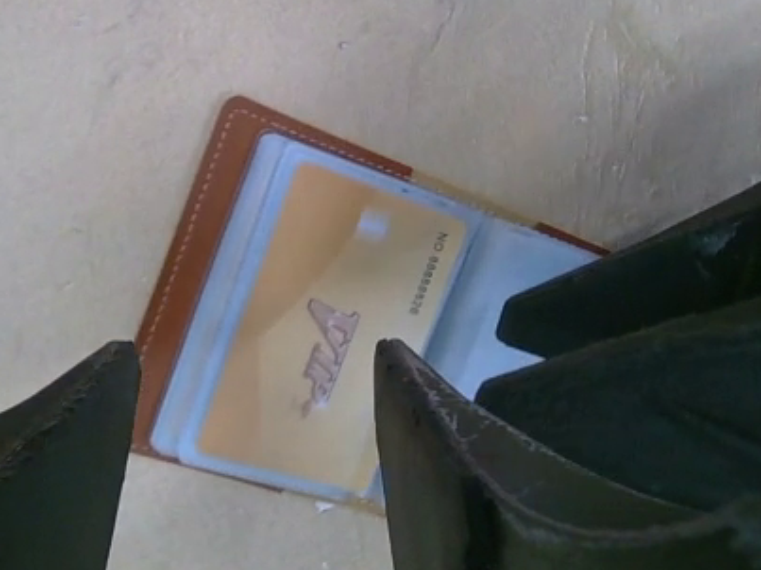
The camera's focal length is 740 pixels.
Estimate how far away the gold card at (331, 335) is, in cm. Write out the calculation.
True span ~ 8.5 cm
Edges: (281, 470), (386, 191)
Apparent span = sqrt((386 - 281)**2 + (470 - 191)**2) = 298 px
Distance = focal length * true span / apparent span = 740 * 8.5 / 298 = 21.1 cm
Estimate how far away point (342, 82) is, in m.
0.208
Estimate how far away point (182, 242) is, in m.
0.204
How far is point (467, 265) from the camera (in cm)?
21.4
